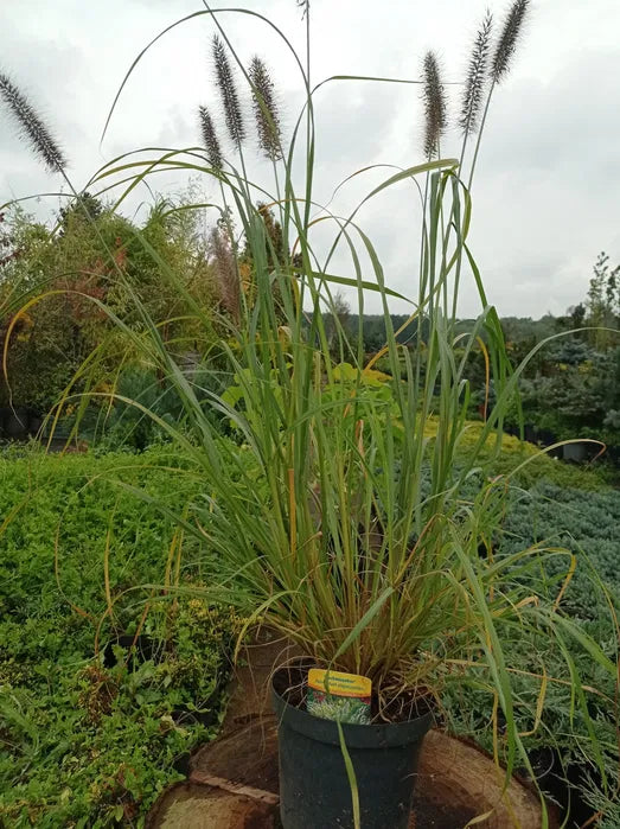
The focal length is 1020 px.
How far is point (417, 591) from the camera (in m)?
1.221
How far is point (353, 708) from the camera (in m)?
1.197
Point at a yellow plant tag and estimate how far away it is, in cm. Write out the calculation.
Position in the image: (339, 696)
Edges: (308, 684), (369, 707)
Size in the image = sqrt((369 - 308)^2 + (707 - 684)^2) = 65 px
Real size: about 7.6 cm
Distance from the camera = focal length * real size / size in the image = 1020 * 7.6 / 65 = 119.3 cm
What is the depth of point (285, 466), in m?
1.233
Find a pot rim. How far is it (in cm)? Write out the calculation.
Position in the image: (349, 728)
Edges: (276, 716), (422, 737)
Size in the image = sqrt((422 - 276)^2 + (737 - 716)^2) = 148 px
Real size: about 17.1 cm
Distance from the camera = focal length * real size / size in the image = 1020 * 17.1 / 148 = 117.9 cm
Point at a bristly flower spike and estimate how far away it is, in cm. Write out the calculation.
Position in the image: (475, 77)
Edges: (466, 135), (487, 11)
Size in the image = sqrt((487 - 466)^2 + (135 - 11)^2) = 126 px
Real size: about 15.3 cm
Distance from the camera = focal length * real size / size in the image = 1020 * 15.3 / 126 = 123.9 cm
